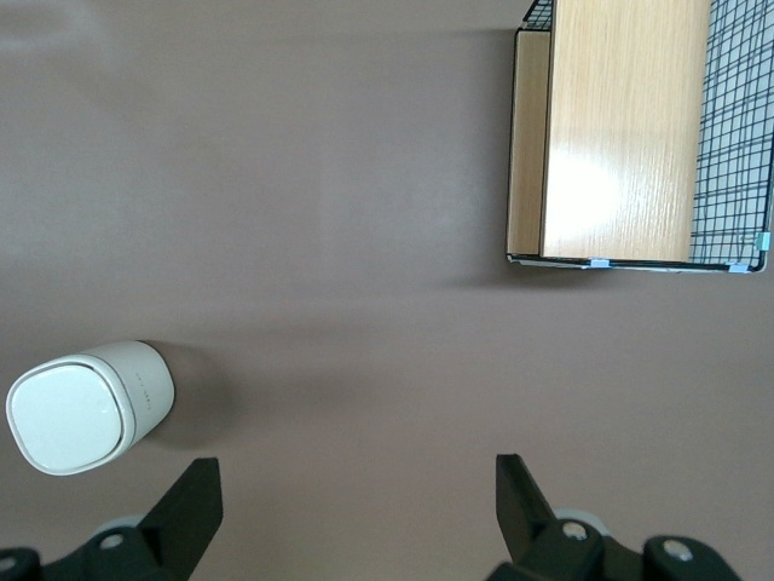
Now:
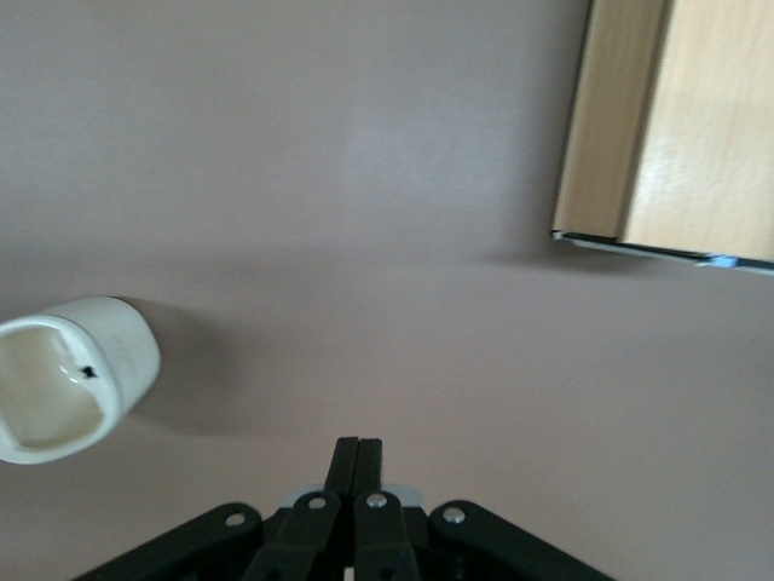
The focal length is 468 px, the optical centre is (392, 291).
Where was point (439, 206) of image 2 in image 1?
[403, 242]
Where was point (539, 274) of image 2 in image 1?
[500, 294]
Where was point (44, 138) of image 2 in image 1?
[82, 217]
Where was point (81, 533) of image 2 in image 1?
hidden
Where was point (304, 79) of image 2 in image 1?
[280, 150]
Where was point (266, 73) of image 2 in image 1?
[249, 148]
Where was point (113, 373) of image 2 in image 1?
[131, 404]
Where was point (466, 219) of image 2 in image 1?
[427, 251]
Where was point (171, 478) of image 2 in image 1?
hidden
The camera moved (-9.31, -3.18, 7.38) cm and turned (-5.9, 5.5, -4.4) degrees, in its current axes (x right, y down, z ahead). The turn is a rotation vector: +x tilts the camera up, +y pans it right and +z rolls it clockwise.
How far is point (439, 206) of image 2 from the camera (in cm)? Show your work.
In image 1: (403, 242)
Lens distortion: small
Without the rotation = (403, 242) rotated by (5.9, -5.5, 4.4) degrees = (364, 192)
Parallax in x = 364 - 439 = -75 px
Pixels from centre = 364 - 392 = -28 px
Depth = (focal length · move right - pixels from centre · move ahead) / parallax = (468 · (-9.31) - (-28) · 7.38) / (-75) = (-4357.08 - (-206.64)) / (-75) = -4150.44 / (-75) = 55.3 cm
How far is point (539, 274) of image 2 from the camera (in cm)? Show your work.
In image 1: (500, 294)
Lens distortion: small
Without the rotation = (500, 294) rotated by (5.9, -5.5, 4.4) degrees = (455, 253)
Parallax in x = 455 - 539 = -84 px
Pixels from centre = 455 - 392 = 63 px
Depth = (focal length · move right - pixels from centre · move ahead) / parallax = (468 · (-9.31) - 63 · 7.38) / (-84) = (-4357.08 - 464.94) / (-84) = -4822.02 / (-84) = 57.4 cm
